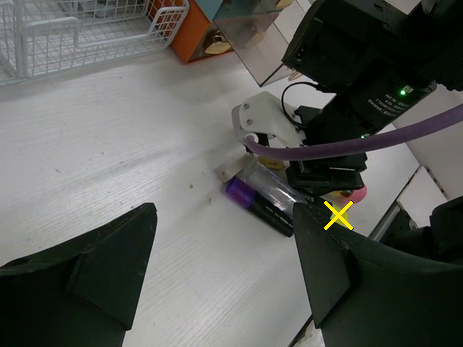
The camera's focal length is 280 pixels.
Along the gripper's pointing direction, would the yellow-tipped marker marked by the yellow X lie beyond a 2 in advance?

Yes.

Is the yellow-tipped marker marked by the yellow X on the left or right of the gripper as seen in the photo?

Right.

